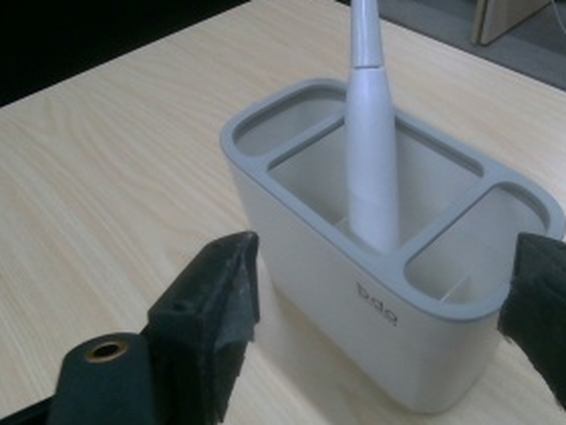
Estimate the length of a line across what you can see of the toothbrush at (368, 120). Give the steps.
Physical size: about 2.2 cm
Endpoints: (345, 121), (393, 120)
Size in pixels = sqrt((393 - 345)^2 + (121 - 120)^2) = 48 px
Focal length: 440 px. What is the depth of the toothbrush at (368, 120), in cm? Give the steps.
Depth = focal length * physical size / size in pixels = 440 * 2.2 / 48 = 20.2 cm
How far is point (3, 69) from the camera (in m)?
0.538
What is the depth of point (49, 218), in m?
0.324
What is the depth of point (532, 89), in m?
0.401
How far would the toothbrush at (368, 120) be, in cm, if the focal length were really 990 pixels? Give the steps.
Depth = focal length * physical size / size in pixels = 990 * 2.2 / 48 = 45.4 cm
